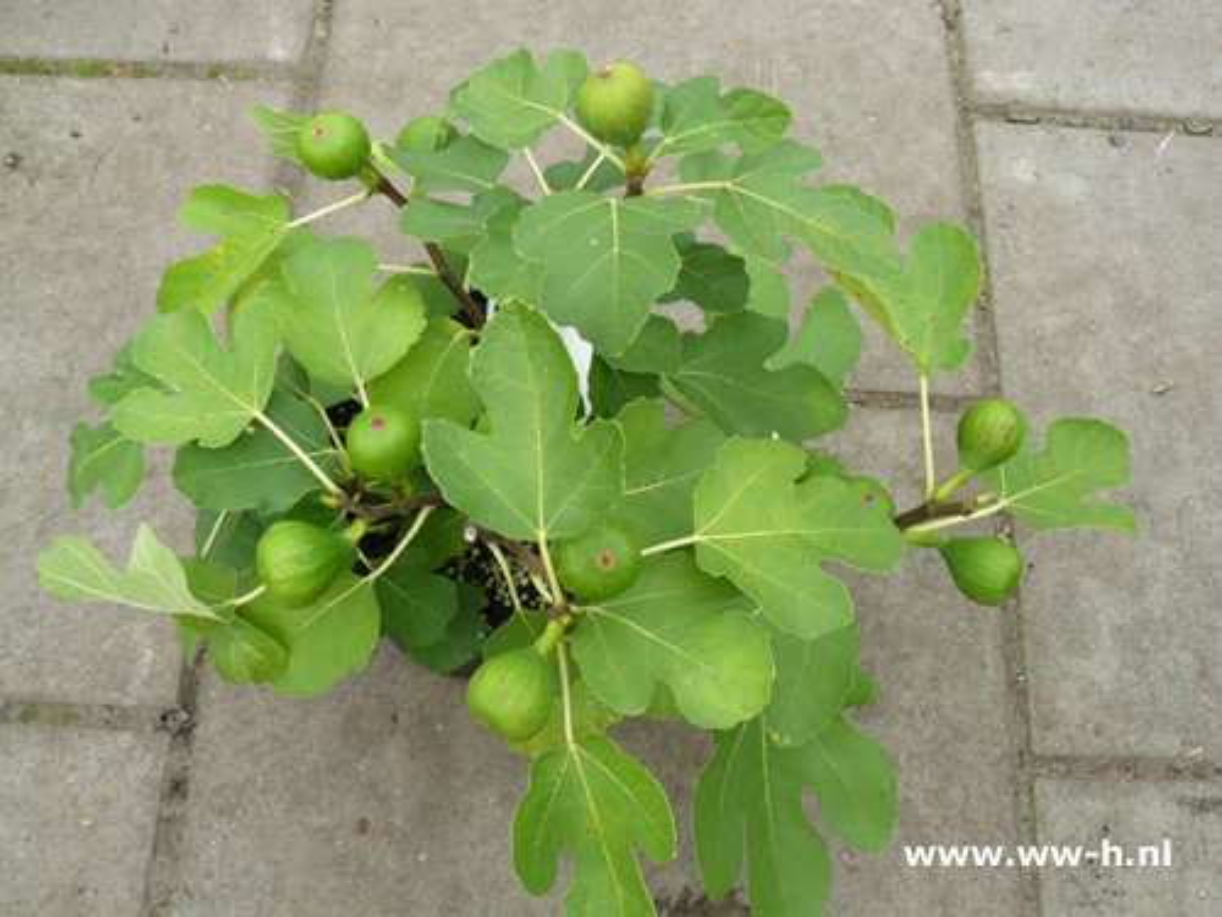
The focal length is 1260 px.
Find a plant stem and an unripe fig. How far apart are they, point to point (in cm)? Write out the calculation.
Plant stem: at (438, 260), depth ≈ 56.4 cm
Unripe fig: at (301, 561), depth ≈ 45.5 cm
Gap in the image plane ≈ 13.1 cm
Depth gap = 56.4 - 45.5 = 10.9 cm
Distance = √(gap in the image plane² + depth gap²) = √(13.1² + 10.9²) = 17.0 cm
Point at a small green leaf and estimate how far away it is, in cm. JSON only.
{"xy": [526, 438], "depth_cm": 45.2}
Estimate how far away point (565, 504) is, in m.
0.452
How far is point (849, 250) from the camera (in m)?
0.439
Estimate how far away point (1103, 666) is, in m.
0.809
